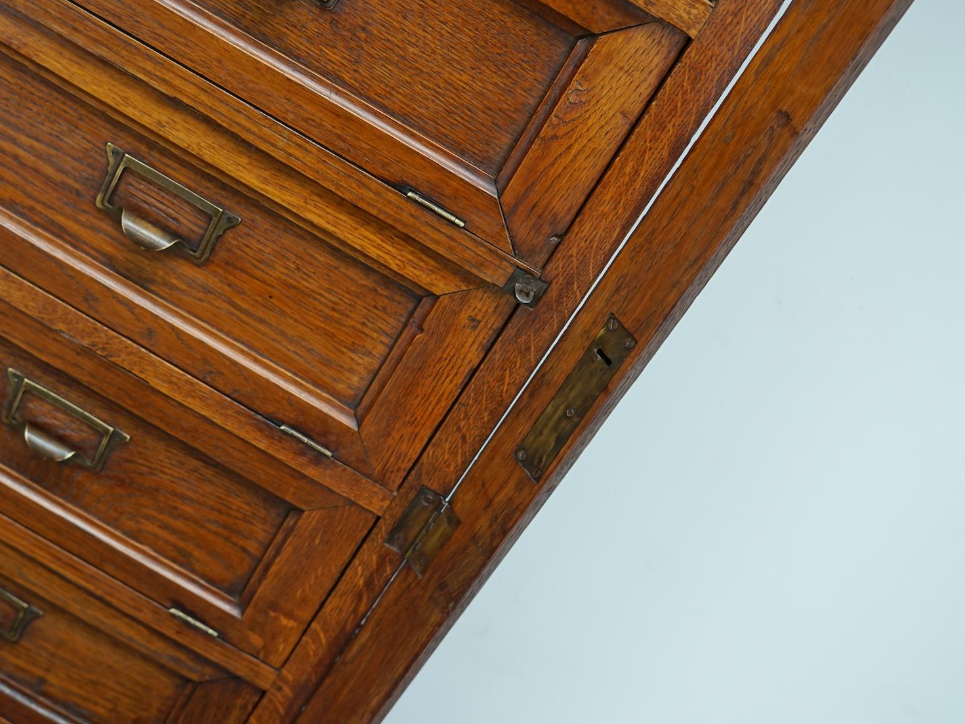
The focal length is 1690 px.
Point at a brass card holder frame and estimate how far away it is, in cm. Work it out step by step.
Location: (149, 228)
Edge pixels: (104, 176), (216, 243)
Size in pixels = sqrt((216 - 104)^2 + (243 - 176)^2) = 131 px
True size ≈ 7.2 cm
Distance from the camera = focal length * true size / size in pixels = 1690 * 7.2 / 131 = 92.9 cm
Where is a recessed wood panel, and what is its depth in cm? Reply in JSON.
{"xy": [60, 198], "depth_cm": 94.7}
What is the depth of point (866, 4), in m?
0.852
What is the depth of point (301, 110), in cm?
90.7
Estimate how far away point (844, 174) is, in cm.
116.1
